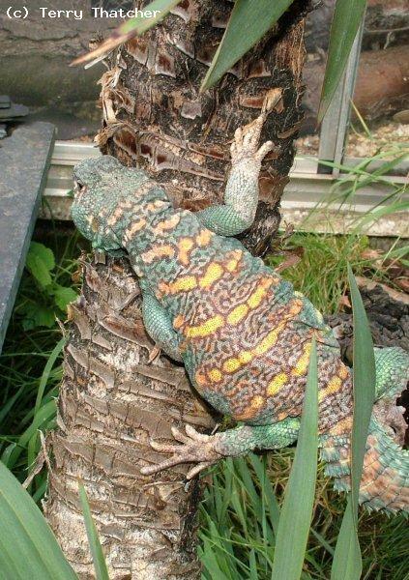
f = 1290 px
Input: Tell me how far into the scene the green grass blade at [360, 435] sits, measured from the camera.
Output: The green grass blade at [360, 435] sits about 25.4 inches away.
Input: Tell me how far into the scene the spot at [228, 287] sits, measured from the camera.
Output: The spot at [228, 287] sits about 30.8 inches away.
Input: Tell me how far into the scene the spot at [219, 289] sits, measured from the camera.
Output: The spot at [219, 289] sits about 30.9 inches away.
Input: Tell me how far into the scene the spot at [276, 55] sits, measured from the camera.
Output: The spot at [276, 55] sits about 29.6 inches away.
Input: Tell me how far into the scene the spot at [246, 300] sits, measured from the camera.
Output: The spot at [246, 300] sits about 30.8 inches away.
